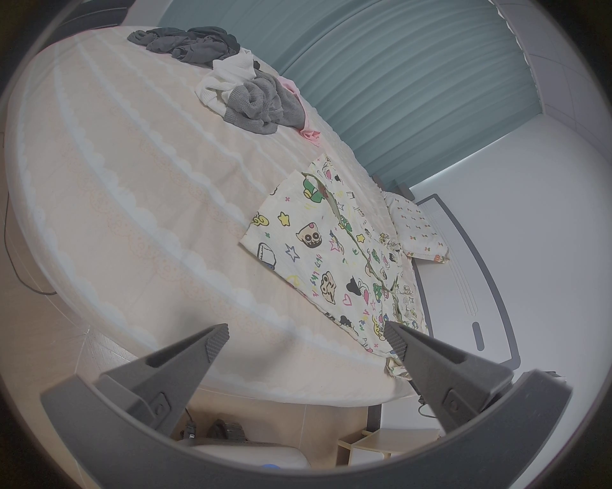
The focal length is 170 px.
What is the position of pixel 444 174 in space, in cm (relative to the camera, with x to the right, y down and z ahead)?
(143.6, -72.1, 130.1)

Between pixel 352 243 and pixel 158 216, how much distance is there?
34.5 centimetres

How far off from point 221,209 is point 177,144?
10.7 centimetres

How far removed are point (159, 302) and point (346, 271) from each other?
0.855ft

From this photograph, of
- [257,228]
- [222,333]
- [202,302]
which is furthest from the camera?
[257,228]

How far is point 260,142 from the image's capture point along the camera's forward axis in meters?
0.28

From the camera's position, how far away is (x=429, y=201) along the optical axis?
126.2 centimetres

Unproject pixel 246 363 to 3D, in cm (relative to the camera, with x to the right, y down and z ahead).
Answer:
(-5.4, 11.0, 12.8)

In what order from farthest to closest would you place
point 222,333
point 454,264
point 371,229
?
1. point 454,264
2. point 371,229
3. point 222,333

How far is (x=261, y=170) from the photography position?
0.25 metres

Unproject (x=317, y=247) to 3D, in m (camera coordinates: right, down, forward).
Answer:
(0.021, 0.005, 0.257)

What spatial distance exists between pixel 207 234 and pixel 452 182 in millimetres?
1915

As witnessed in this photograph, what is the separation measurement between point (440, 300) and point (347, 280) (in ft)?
3.09

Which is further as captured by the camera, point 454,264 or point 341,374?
point 454,264

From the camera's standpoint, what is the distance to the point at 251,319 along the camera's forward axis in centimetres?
14.6

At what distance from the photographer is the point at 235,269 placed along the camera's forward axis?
0.15m

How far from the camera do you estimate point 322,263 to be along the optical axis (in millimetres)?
250

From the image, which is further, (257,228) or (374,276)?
(374,276)

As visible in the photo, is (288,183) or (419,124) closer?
(288,183)

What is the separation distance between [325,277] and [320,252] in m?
0.04

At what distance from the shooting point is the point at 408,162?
4.698ft

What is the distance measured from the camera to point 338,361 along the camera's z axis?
0.20m

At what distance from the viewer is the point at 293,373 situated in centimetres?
15.4
